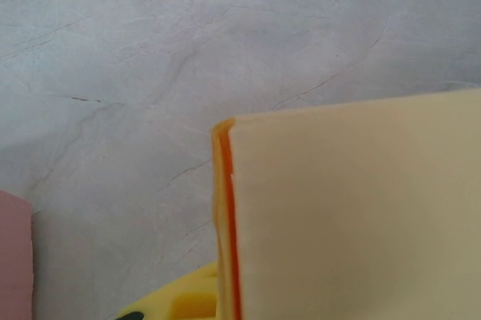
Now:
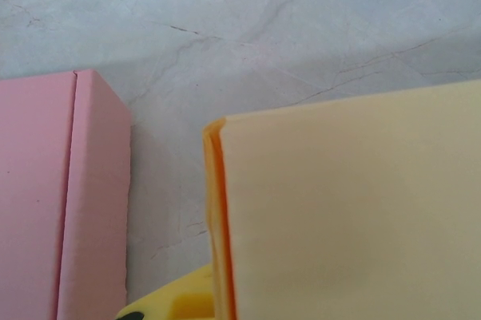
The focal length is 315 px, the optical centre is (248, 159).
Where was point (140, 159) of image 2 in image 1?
[46, 250]
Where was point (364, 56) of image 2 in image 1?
[271, 101]
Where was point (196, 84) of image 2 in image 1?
[103, 156]
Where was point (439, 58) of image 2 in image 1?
[342, 93]
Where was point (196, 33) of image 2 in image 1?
[98, 101]
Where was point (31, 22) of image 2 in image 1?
out of view
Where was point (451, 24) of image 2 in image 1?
[349, 58]
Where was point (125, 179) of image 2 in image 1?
[25, 281]
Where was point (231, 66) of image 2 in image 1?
[137, 132]
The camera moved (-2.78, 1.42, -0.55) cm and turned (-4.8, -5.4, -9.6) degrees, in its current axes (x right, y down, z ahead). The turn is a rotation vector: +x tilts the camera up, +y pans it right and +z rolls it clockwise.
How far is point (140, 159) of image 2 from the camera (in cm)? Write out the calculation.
In image 1: (46, 250)
Lens distortion: small
Without the rotation = (46, 250) rotated by (4.8, 5.4, 9.6) degrees = (79, 188)
Parallax in x = 79 - 140 = -61 px
Pixels from centre = 79 - 248 = -169 px
Depth = (focal length × move right - pixels from centre × move ahead) / parallax = (315 × (-2.78) - (-169) × (-0.55)) / (-61) = (-875.7 - 92.95) / (-61) = -968.65 / (-61) = 15.9 cm
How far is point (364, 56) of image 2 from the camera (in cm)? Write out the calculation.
In image 1: (271, 101)
Lens distortion: small
Without the rotation = (271, 101) rotated by (4.8, 5.4, 9.6) degrees = (314, 80)
Parallax in x = 314 - 364 = -50 px
Pixels from centre = 314 - 248 = 66 px
Depth = (focal length × move right - pixels from centre × move ahead) / parallax = (315 × (-2.78) - 66 × (-0.55)) / (-50) = (-875.7 - (-36.3)) / (-50) = -839.4 / (-50) = 16.8 cm
